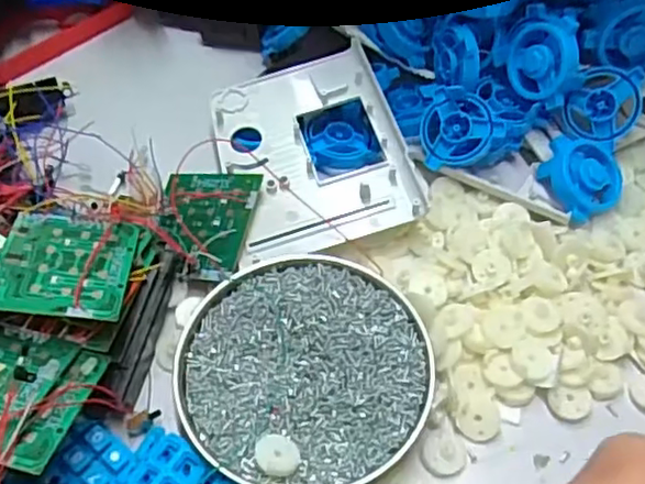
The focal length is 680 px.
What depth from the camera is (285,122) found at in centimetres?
45.9

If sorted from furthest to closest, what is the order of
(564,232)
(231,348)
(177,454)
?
(564,232) > (231,348) > (177,454)

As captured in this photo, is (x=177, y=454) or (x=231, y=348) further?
(x=231, y=348)

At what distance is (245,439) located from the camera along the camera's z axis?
0.352 metres

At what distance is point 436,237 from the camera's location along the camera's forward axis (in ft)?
1.417

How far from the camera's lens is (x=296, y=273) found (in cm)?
40.1

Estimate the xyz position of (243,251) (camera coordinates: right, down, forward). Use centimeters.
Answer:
(-4.8, 0.6, 41.1)

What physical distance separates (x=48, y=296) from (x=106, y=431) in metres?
0.079

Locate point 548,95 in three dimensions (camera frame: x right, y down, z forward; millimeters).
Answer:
(146, -95, 440)

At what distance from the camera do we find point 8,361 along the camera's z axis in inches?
12.87

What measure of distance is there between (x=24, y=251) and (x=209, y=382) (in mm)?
121

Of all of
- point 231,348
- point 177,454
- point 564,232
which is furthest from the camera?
point 564,232

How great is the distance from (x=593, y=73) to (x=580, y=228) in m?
0.107

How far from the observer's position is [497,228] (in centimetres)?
42.8

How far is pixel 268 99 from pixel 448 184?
0.136 meters

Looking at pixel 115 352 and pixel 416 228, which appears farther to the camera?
pixel 416 228

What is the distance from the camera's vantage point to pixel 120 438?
36.4 centimetres

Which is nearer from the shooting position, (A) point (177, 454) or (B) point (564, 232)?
(A) point (177, 454)

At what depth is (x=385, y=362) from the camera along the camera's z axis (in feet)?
1.214

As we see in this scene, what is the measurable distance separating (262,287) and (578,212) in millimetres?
202

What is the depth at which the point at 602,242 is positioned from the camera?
0.426 m

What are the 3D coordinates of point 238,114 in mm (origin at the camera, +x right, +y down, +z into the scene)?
(-57, -87, 463)

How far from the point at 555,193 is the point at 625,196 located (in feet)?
0.166
